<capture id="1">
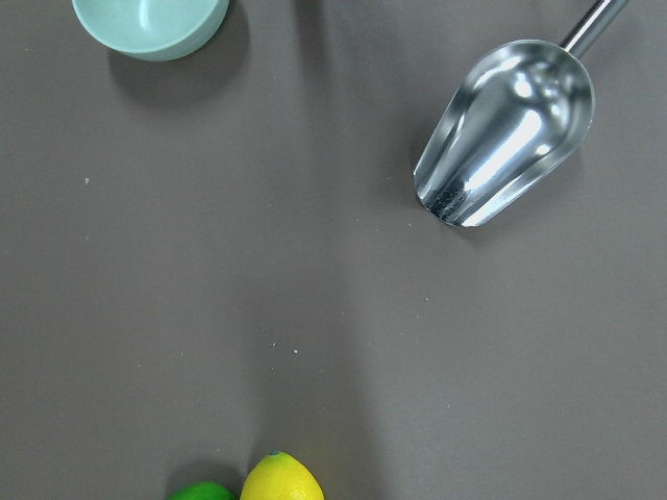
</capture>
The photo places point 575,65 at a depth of 34.8 cm.
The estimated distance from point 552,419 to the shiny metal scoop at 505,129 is 22.9 cm.
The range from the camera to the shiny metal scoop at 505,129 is 37.1 cm.
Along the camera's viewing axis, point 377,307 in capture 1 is 40.0 cm out.
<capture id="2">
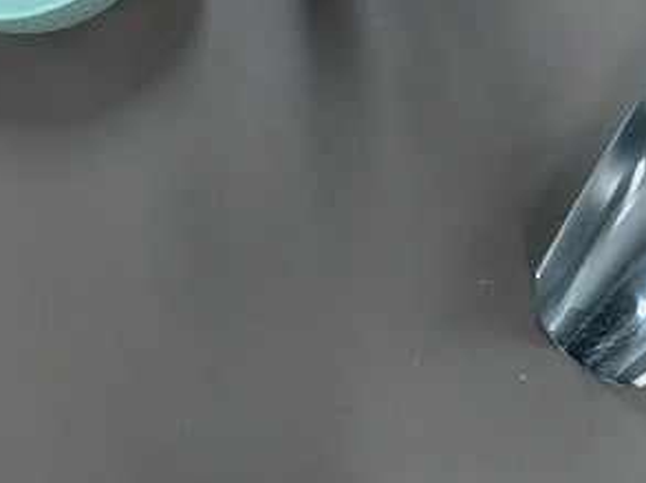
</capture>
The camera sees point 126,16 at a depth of 46.6 cm.
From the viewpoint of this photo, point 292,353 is 42.8 cm away.
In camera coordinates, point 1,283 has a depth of 44.7 cm.
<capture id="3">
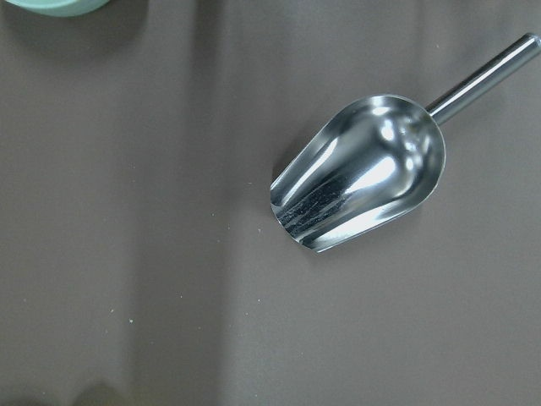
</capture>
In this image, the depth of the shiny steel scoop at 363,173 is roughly 32.3 cm.
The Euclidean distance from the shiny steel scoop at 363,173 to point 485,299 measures 16.0 cm.
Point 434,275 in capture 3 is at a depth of 34.7 cm.
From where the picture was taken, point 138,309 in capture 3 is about 35.5 cm away.
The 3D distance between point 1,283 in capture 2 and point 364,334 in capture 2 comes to 16.3 cm.
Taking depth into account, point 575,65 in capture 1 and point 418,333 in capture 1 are 23.3 cm apart.
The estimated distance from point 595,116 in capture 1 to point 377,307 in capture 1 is 23.4 cm.
